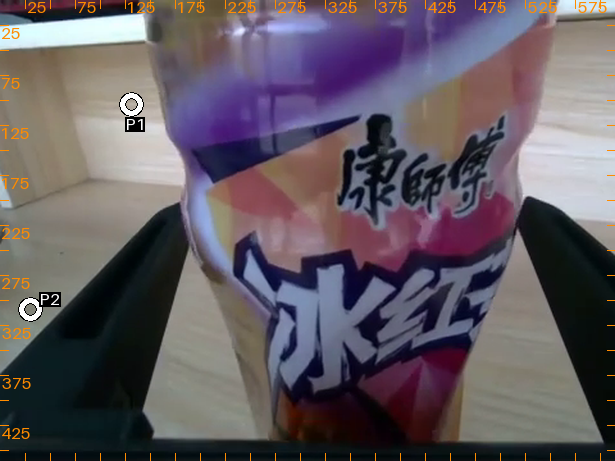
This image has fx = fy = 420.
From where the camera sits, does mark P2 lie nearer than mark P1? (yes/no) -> Yes
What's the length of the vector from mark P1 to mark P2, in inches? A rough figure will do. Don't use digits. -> Eleven inches
